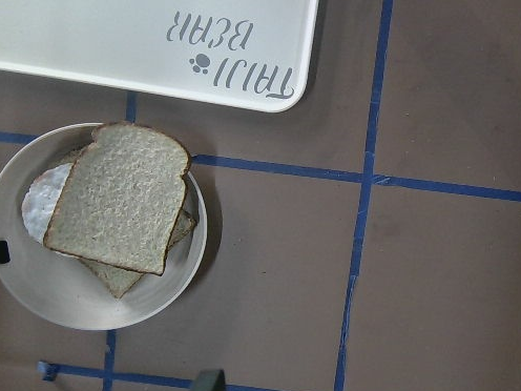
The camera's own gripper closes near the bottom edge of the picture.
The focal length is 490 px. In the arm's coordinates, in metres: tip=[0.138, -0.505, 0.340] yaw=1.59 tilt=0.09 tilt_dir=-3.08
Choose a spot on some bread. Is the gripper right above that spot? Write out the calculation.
Bread: pixel (119, 204)
Going straight down, the gripper lands at: (349, 250)
Offset right in the picture ≈ -0.215 m
Offset up in the picture ≈ 0.053 m
Picture right, in the arm's axes = (cos(yaw), sin(yaw)) = (cos(1.59), sin(1.59)) = (-0.019, 1.000)
Picture up, in the arm's axes = (-sin(yaw), cos(yaw)) = (-1.000, -0.019)
Move = offset right · picture right + offset up · picture up = -0.215 · (-0.019, 1.000) + 0.053 · (-1.000, -0.019) = (-0.049, -0.216) m
Goal = tip + move = (0.138, -0.505) + (-0.049, -0.216) = (0.089, -0.721) m
Distance to move = √((-0.049)² + (-0.216)²) = 0.221 m
Lined up (within 0.02 m)? 0.221 ≥ 0.02, so no
